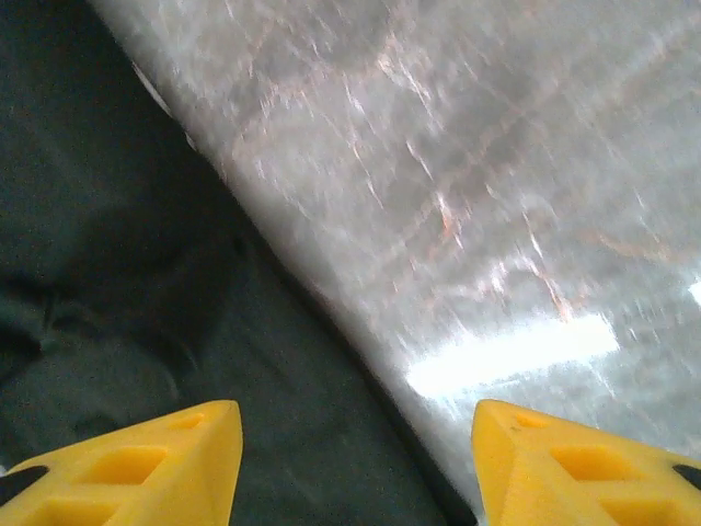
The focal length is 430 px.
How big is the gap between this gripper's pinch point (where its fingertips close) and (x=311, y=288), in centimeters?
7.1

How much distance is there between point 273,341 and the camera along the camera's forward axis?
16.3 centimetres

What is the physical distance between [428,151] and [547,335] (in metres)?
0.07

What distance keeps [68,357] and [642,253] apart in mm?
211

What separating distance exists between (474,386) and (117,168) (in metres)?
0.15

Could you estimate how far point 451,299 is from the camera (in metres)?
0.15

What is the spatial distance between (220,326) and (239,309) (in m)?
0.01

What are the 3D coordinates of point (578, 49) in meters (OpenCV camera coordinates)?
(0.058, -0.055, 0.111)

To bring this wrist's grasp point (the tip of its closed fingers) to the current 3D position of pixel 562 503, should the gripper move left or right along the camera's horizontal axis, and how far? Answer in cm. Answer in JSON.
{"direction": "right", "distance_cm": 2.7}

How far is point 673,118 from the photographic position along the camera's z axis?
111 mm

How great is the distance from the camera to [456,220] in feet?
0.44

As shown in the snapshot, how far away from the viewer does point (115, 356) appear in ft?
0.55

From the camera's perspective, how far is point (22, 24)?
0.14 m

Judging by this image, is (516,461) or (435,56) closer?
(516,461)

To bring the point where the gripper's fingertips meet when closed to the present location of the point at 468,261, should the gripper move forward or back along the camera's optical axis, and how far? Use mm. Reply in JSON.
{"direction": "forward", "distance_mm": 46}

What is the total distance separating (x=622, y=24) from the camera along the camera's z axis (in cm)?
10.6

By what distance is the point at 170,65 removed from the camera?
0.14 m

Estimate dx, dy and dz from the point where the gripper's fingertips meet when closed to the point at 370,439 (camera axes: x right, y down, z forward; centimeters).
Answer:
(0.6, 3.6, 7.5)

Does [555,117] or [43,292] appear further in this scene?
[43,292]

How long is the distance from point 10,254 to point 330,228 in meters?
0.13

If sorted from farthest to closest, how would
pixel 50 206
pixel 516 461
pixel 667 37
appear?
pixel 50 206, pixel 667 37, pixel 516 461

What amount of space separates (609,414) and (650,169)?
0.09 meters

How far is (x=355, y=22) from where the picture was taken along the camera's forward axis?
0.398 feet

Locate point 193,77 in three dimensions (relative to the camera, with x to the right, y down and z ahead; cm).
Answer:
(-5.3, -6.0, 14.0)

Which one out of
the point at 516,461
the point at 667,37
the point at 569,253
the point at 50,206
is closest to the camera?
the point at 516,461

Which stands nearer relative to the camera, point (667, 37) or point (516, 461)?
point (516, 461)

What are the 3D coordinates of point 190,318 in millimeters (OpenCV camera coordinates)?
(-64, 23, 165)
